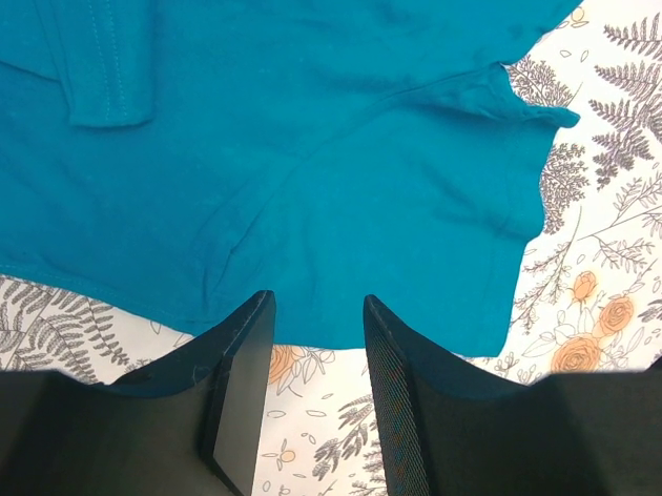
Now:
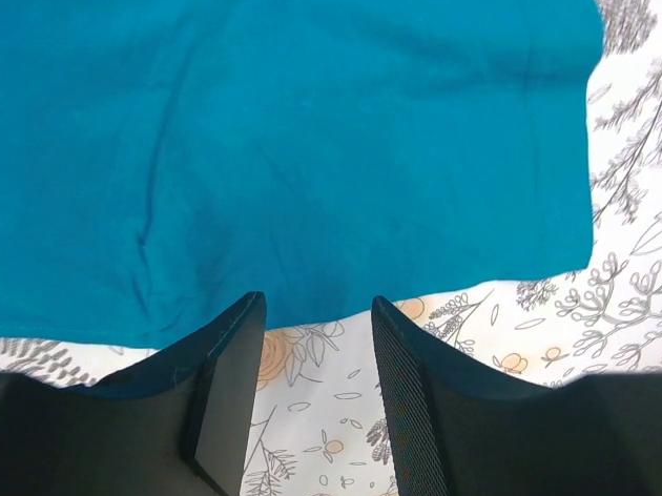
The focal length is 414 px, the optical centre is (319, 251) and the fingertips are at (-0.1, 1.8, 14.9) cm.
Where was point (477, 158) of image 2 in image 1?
[457, 267]
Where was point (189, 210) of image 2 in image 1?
[276, 241]
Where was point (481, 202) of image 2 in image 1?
[451, 294]
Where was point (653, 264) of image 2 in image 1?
[531, 365]
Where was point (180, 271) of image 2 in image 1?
[246, 281]
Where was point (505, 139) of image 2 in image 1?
[476, 261]
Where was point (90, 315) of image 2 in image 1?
[154, 293]
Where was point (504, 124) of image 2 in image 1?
[478, 252]
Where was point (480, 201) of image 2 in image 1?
[450, 294]
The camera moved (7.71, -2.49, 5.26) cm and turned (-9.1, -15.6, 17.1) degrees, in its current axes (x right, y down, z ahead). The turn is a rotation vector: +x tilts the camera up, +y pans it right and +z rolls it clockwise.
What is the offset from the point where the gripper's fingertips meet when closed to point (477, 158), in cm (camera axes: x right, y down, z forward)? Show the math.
Same point in image 1: (457, 267)
Lens distortion: small
With the camera's turn undone = (457, 267) rotated by (9.1, 15.6, -17.1) degrees = (588, 132)
Parallax in x = 588 - 477 = 111 px
Pixels from centre = 588 - 319 = 269 px
Depth = (focal length * move right - pixels from centre * move ahead) / parallax = (414 * 7.71 - 269 * 5.26) / 111 = (3191.94 - 1414.94) / 111 = 1777 / 111 = 16.0 cm
Right of the camera = (x - centre x) * depth / focal length = (477 - 319) * 16.0 / 414 = 6.1 cm
Down from the camera = (y - centre y) * depth / focal length = (158 - 251) * 16.0 / 414 = -3.6 cm
From the fingertips = (right, down, depth) - fingertips = (6.1, -3.6, 16.0) - (-0.1, 1.8, 14.9) = (6.2, -5.4, 1.1) cm
If I closed now, would that point be between the fingertips? no
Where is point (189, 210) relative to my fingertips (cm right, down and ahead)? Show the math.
Same point in image 1: (276, 241)
Lens distortion: small
With the camera's turn undone = (276, 241) rotated by (9.1, 15.6, -17.1) degrees = (377, 171)
Parallax in x = 377 - 189 = 188 px
Pixels from centre = 377 - 319 = 58 px
Depth = (focal length * move right - pixels from centre * move ahead) / parallax = (414 * 7.71 - 58 * 5.26) / 188 = (3191.94 - 305.08) / 188 = 2886.86 / 188 = 15.4 cm
Right of the camera = (x - centre x) * depth / focal length = (189 - 319) * 15.4 / 414 = -4.8 cm
Down from the camera = (y - centre y) * depth / focal length = (210 - 251) * 15.4 / 414 = -1.5 cm
From the fingertips = (right, down, depth) - fingertips = (-4.8, -1.5, 15.4) - (-0.1, 1.8, 14.9) = (-4.7, -3.3, 0.5) cm
If I closed now, would that point be between the fingertips? no
